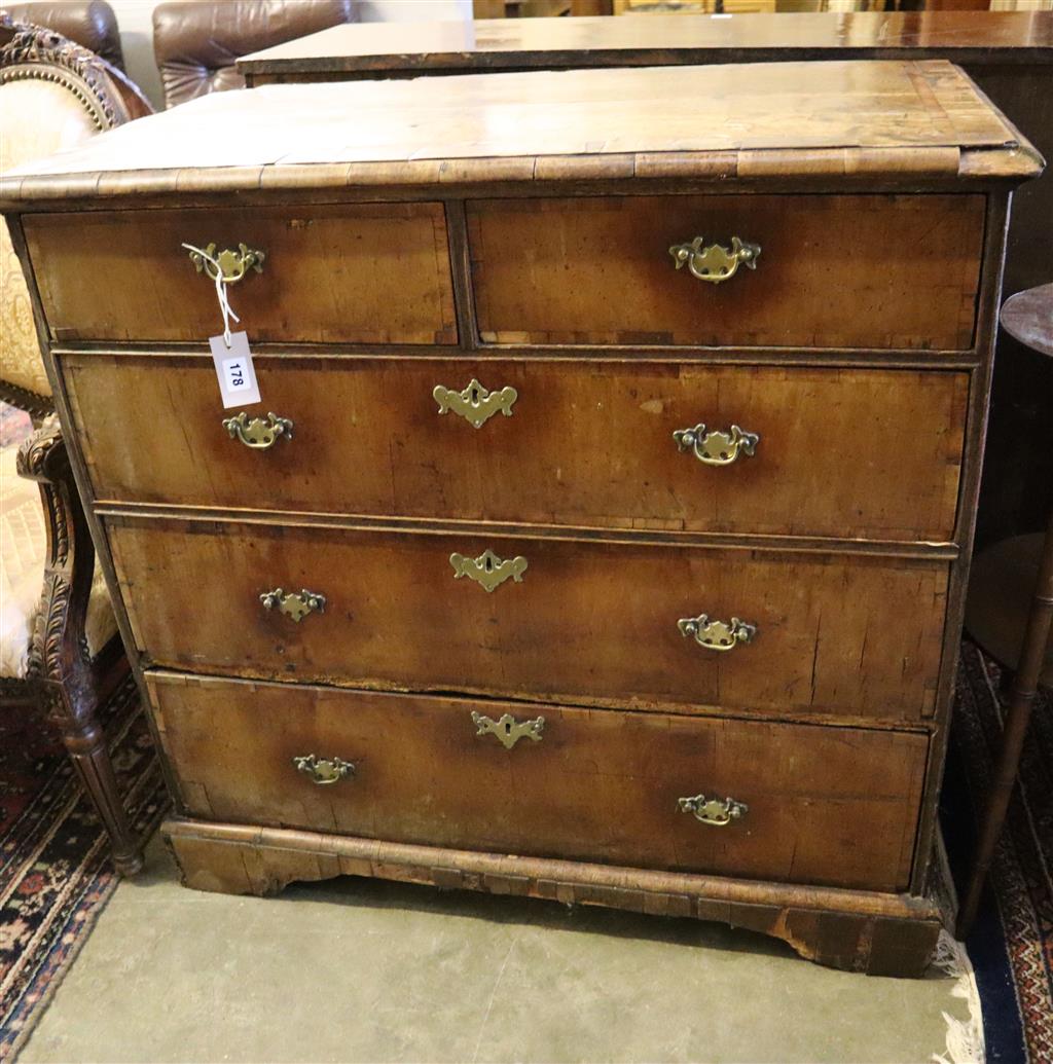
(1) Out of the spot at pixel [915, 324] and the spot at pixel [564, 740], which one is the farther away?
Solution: Comparing the spot at pixel [915, 324] with the spot at pixel [564, 740], the object at greater depth is the spot at pixel [564, 740].
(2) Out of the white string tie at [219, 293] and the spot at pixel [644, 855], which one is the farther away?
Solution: Comparing the white string tie at [219, 293] with the spot at pixel [644, 855], the object at greater depth is the spot at pixel [644, 855].
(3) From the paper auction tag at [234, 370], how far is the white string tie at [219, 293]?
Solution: As the crow flies, the paper auction tag at [234, 370] to the white string tie at [219, 293] is 0.08m.
